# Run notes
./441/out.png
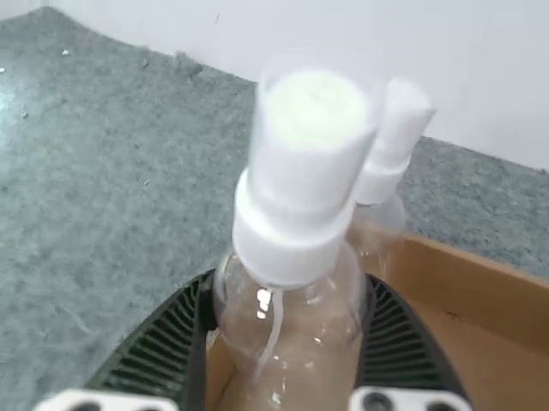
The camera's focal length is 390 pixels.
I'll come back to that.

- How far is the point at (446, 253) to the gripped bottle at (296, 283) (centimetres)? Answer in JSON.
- {"estimate_cm": 12.4}
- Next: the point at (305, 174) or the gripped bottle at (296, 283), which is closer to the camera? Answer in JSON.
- {"estimate": "point at (305, 174)"}
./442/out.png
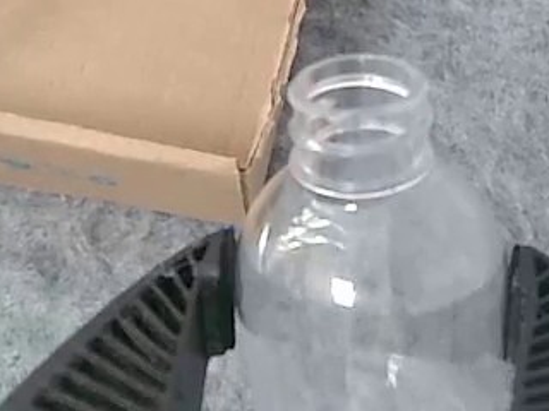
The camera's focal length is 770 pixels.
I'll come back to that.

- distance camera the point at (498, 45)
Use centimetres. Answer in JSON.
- {"estimate_cm": 27.0}
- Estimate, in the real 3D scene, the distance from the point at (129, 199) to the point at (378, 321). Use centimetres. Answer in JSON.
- {"estimate_cm": 12.6}
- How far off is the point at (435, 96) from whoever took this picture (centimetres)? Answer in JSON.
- {"estimate_cm": 26.4}
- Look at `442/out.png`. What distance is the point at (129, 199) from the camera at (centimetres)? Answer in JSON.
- {"estimate_cm": 23.6}
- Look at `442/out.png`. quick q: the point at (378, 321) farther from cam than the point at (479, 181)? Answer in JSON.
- {"estimate": false}
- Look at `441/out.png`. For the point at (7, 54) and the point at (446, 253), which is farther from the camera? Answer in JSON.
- {"estimate": "point at (7, 54)"}
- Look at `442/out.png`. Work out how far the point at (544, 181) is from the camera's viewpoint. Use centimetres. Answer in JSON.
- {"estimate_cm": 25.1}
